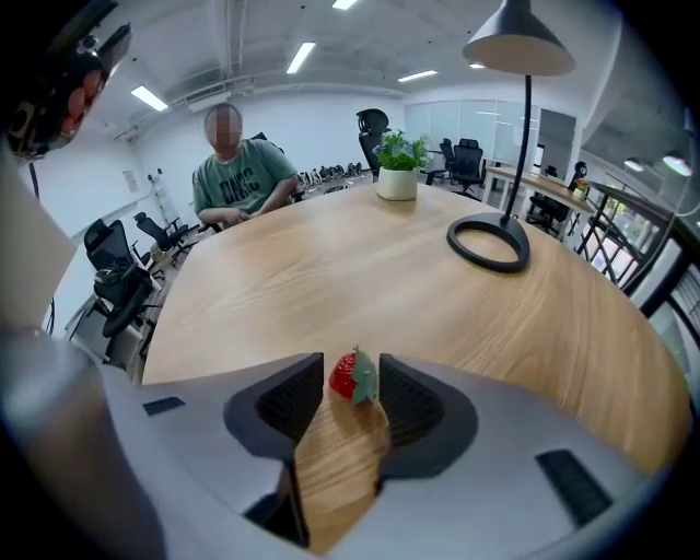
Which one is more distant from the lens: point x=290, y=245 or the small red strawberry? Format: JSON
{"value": "point x=290, y=245"}

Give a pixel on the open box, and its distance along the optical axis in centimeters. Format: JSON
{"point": null, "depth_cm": null}

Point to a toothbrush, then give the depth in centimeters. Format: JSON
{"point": null, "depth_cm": null}

